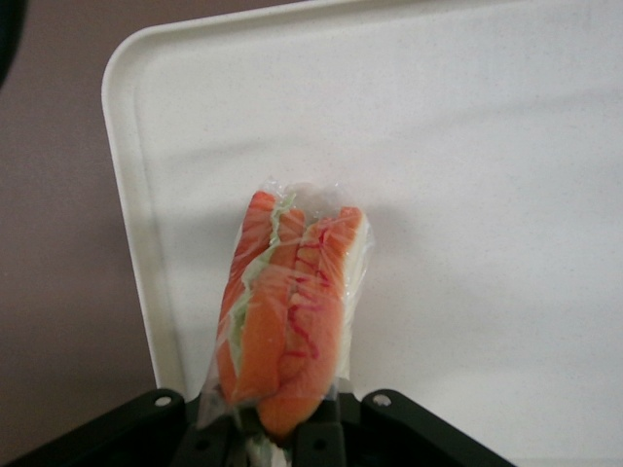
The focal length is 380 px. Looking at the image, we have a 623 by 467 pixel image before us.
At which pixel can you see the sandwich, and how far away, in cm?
(290, 312), 11.3 cm

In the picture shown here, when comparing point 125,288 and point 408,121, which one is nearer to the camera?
point 408,121

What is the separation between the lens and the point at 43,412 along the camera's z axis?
248 millimetres

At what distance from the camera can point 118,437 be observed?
0.094 metres

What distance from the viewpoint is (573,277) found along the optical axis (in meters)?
0.191

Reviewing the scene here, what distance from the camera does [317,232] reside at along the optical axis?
140mm

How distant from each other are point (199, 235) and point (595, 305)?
0.212 meters

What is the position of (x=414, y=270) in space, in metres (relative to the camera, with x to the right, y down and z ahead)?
(0.053, 0.017, 0.200)

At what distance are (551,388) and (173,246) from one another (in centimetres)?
22.1

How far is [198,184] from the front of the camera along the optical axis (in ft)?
0.668

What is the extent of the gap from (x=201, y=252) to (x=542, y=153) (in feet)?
0.600

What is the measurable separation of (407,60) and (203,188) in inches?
4.79

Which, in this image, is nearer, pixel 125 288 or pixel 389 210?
pixel 389 210

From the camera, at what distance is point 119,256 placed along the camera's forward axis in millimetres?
220

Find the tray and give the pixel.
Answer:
(488, 196)

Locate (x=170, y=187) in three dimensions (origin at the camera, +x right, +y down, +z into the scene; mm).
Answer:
(-78, -28, 205)

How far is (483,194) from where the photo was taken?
0.188 meters

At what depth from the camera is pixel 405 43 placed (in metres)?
0.179

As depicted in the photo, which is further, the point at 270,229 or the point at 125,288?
the point at 125,288
